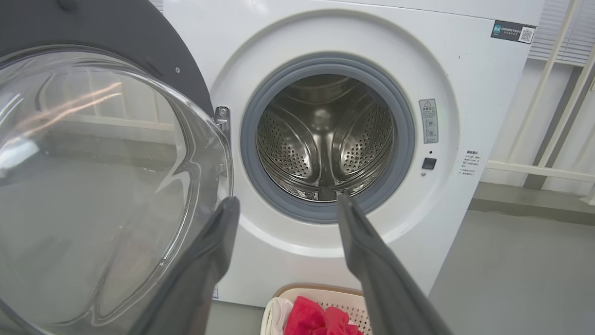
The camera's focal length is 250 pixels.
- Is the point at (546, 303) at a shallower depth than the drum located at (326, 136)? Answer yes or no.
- No.
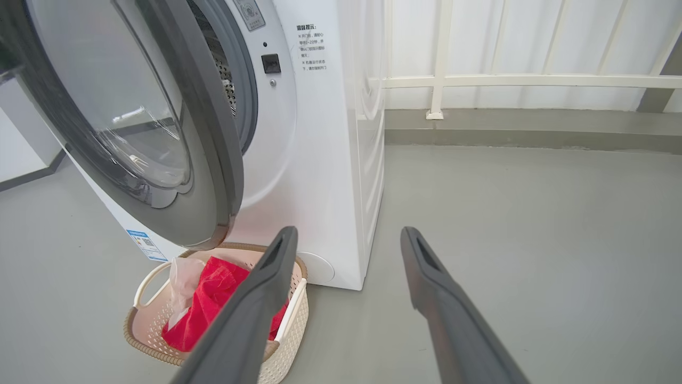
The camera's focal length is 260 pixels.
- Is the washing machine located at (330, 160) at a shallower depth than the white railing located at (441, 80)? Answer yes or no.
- Yes.
